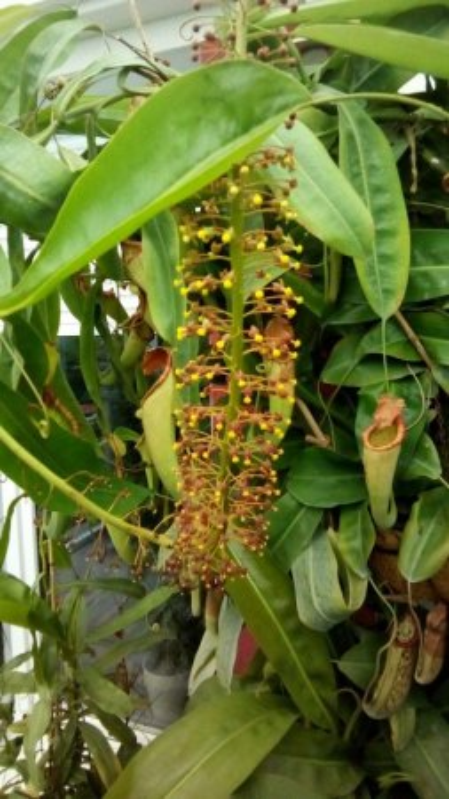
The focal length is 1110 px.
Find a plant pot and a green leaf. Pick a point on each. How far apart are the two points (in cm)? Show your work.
Plant pot: pixel (164, 689), depth ≈ 137.1 cm
Green leaf: pixel (380, 205), depth ≈ 71.0 cm
Difference across the image ≈ 51.5 cm
Depth difference = 137.1 − 71.0 = 66.1 cm
Distance = √(difference across the image² + depth difference²) = √(51.5² + 66.1²) = 83.8 cm
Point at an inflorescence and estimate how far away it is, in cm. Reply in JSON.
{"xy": [235, 366], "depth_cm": 65.8}
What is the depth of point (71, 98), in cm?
72.6
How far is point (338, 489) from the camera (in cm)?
76.9
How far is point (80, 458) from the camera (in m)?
0.771
